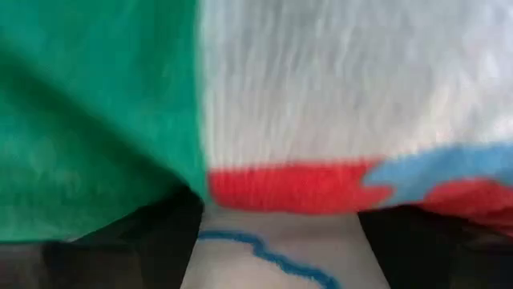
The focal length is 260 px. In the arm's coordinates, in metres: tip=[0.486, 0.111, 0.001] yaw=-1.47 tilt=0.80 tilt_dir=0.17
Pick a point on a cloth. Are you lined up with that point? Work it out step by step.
Cloth: at (321, 107)
Spot straight below the gripper: (282, 191)
Error right in the image: about 0.009 m
Error up in the image: about 0.002 m
Image right, in the arm's axes = (cos(yaw), sin(yaw)) = (cos(-1.47), sin(-1.47)) = (0.101, -0.995)
Image up, in the arm's axes = (-sin(yaw), cos(yaw)) = (0.995, 0.101)
Move = error right * image right + error up * image up = 0.009 * (0.101, -0.995) + 0.002 * (0.995, 0.101) = (0.003, -0.009) m
Target = tip + move = (0.486, 0.111) + (0.003, -0.009) = (0.489, 0.102) m
Distance to move = sqrt(0.003^2 + (-0.009)^2) = 0.009 m
Lined up (within 0.02 m)? 0.009 < 0.02, so yes
